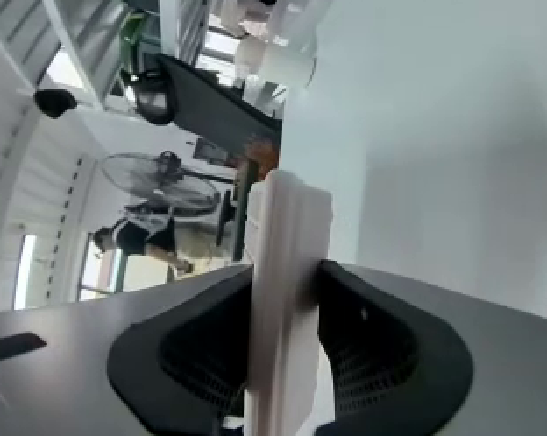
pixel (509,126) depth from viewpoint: 10.5 cm
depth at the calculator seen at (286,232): 10.1 cm
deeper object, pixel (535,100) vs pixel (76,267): Pixel (76,267)
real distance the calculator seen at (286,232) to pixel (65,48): 120.9 cm
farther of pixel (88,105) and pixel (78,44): Pixel (88,105)
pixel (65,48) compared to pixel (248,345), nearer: Pixel (248,345)
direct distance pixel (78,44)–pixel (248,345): 123.3 cm
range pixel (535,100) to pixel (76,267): 477.4 cm
